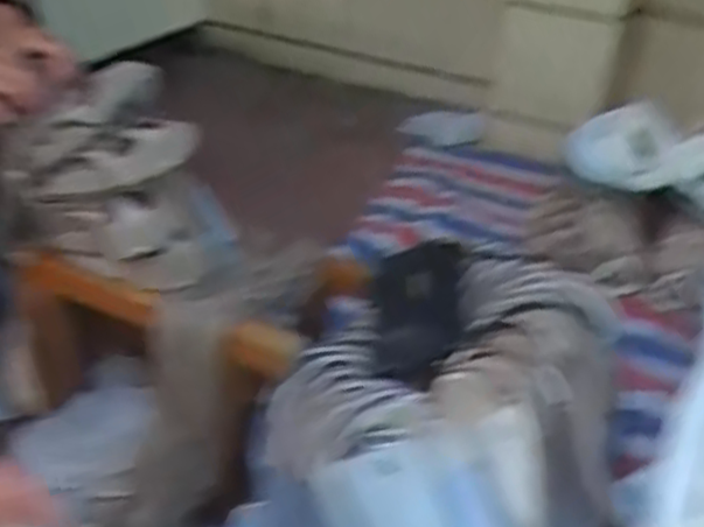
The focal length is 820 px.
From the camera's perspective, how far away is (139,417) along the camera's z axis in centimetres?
99.5

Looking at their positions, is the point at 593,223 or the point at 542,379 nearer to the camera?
the point at 542,379

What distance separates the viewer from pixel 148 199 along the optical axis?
3.120ft

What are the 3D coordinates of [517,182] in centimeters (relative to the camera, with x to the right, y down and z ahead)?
(38.1, -18.6, 185.9)

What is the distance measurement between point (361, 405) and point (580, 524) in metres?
0.245

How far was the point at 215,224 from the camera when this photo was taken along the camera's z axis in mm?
1009

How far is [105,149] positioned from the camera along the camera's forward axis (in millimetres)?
903

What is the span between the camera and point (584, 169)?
1.546 meters

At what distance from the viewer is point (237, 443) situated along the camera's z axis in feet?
3.242

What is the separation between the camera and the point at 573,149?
59.55 inches

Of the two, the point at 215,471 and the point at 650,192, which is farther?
the point at 650,192

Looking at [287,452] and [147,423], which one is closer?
[287,452]

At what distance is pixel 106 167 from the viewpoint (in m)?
0.927

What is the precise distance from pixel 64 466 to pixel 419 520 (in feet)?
1.430

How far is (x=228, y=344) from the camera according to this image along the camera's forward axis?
3.036ft

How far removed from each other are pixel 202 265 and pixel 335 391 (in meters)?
0.247

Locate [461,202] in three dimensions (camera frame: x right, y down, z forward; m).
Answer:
(0.236, -0.132, 1.742)

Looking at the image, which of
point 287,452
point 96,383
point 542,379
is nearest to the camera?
point 542,379

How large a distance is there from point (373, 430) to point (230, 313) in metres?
0.235

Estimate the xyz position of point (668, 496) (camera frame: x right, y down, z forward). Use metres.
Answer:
(0.170, 0.125, 0.429)

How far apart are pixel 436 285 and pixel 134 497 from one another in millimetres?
427

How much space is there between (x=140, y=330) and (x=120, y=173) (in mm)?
192

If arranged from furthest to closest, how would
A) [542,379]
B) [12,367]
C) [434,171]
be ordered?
[434,171] → [12,367] → [542,379]
